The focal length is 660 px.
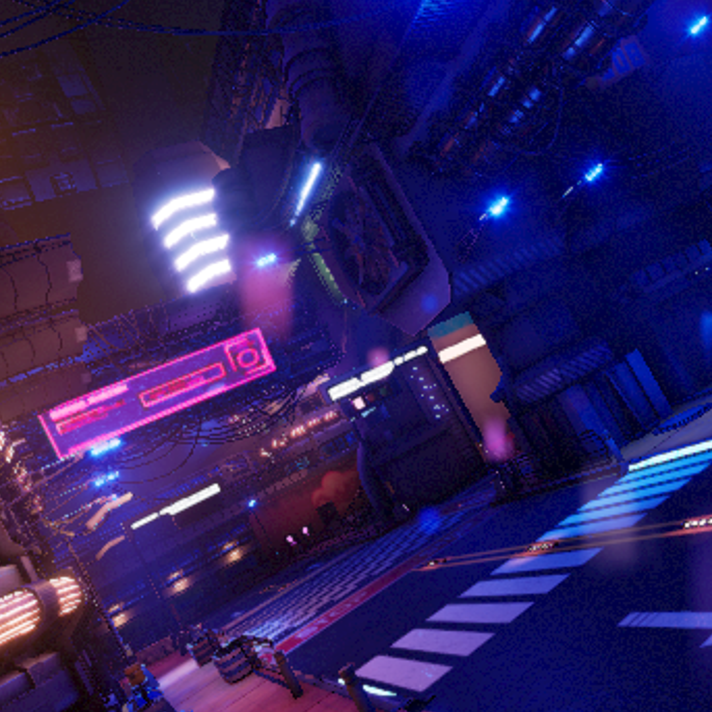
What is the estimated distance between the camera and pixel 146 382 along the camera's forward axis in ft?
123

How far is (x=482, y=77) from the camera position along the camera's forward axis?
2009cm

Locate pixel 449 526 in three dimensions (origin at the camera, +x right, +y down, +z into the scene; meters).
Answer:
(4.10, 7.34, 27.76)

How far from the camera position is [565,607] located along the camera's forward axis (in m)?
11.0

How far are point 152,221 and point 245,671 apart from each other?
58.6 meters

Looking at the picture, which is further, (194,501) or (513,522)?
(194,501)

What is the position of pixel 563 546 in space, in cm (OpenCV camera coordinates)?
(488, 447, 1478)

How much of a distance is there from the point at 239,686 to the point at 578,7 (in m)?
20.1

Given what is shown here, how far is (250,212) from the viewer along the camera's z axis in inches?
1780

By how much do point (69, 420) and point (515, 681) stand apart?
31364 millimetres

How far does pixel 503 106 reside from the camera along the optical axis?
67.5 feet

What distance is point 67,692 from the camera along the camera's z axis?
13.3 metres

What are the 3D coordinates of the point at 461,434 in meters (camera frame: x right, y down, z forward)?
(7.11, 5.26, 42.75)

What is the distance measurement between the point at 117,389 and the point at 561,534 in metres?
27.4

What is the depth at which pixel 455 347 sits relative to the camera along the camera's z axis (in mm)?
46319

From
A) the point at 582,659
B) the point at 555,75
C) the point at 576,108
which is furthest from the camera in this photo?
the point at 576,108

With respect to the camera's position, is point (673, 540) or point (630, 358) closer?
point (673, 540)

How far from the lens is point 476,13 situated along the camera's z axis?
56.7 feet

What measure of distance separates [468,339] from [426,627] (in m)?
34.0

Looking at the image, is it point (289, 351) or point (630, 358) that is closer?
point (630, 358)

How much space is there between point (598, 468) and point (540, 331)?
5.54m

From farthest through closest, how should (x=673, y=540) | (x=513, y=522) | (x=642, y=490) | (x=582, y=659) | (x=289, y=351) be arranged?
(x=289, y=351) > (x=513, y=522) > (x=642, y=490) > (x=673, y=540) > (x=582, y=659)

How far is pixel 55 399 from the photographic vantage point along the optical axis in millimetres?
29983
